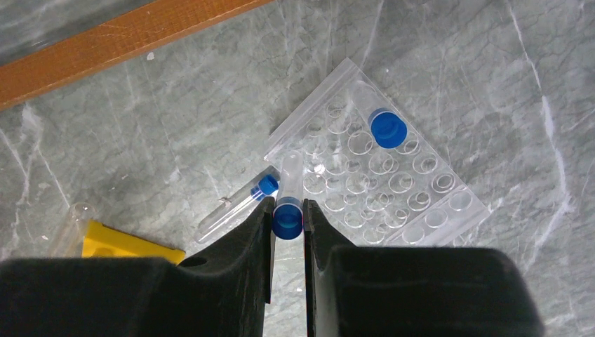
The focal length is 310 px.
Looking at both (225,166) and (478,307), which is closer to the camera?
(478,307)

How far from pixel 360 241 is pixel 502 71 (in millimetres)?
157

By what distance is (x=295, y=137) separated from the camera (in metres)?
0.211

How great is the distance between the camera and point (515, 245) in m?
0.250

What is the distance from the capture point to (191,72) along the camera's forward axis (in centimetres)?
19.5

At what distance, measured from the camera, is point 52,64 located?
17.2cm

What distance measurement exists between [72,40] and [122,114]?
5.4cm

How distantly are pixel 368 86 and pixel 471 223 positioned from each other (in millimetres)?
142

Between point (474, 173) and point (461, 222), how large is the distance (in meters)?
0.044

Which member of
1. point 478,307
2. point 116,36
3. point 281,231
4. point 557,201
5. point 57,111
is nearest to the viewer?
point 478,307

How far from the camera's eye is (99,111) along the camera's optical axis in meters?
0.208

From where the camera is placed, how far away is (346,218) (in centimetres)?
24.2

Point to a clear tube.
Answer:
[290, 179]

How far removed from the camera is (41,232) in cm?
25.5

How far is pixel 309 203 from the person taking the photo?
0.132 m

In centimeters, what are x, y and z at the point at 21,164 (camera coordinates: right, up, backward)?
(-21.2, 0.2, -22.7)

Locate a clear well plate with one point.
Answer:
[414, 186]

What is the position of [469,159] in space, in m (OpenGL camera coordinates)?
(0.119, 0.005, -0.217)

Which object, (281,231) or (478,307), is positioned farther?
(281,231)
